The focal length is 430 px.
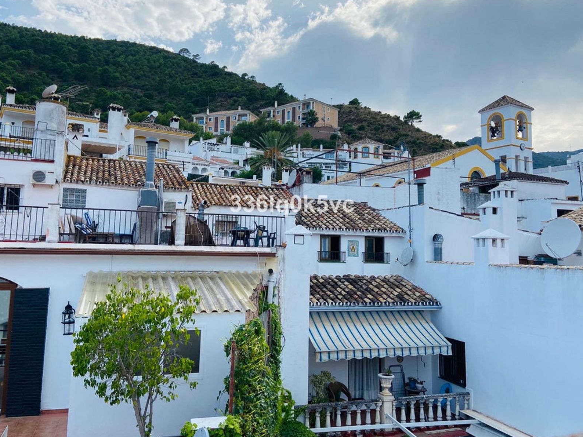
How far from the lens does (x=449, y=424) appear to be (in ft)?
51.7

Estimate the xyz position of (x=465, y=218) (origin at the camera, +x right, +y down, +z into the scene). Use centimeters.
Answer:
(896, 1, 2219)

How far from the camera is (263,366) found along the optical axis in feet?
33.1

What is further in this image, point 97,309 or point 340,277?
point 340,277

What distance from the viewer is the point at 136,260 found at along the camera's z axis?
13.8m

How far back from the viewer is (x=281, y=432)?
1220 cm

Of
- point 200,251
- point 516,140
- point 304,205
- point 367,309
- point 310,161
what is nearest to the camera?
point 200,251

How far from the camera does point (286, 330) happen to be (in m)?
14.0

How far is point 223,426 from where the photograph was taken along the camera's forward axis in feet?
26.1

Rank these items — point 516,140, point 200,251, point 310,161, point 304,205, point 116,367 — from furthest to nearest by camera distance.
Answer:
point 310,161
point 516,140
point 304,205
point 200,251
point 116,367

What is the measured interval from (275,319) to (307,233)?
2.81 meters

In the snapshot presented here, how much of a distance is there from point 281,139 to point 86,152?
3532cm

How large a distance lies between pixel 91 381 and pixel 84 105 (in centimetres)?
7898

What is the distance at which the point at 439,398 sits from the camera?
16356 mm

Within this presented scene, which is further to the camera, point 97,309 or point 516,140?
point 516,140

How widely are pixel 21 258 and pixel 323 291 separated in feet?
36.1

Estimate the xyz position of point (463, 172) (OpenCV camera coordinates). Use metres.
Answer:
(17.85, -4.78, 44.50)

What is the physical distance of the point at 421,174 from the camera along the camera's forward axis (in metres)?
31.0

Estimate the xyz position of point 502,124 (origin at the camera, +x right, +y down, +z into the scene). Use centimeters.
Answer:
(2516, -1121, 5086)

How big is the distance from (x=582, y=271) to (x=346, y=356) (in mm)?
8104

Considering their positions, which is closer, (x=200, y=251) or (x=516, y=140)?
(x=200, y=251)

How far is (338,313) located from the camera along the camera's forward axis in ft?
58.4

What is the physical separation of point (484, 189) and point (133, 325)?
123 feet
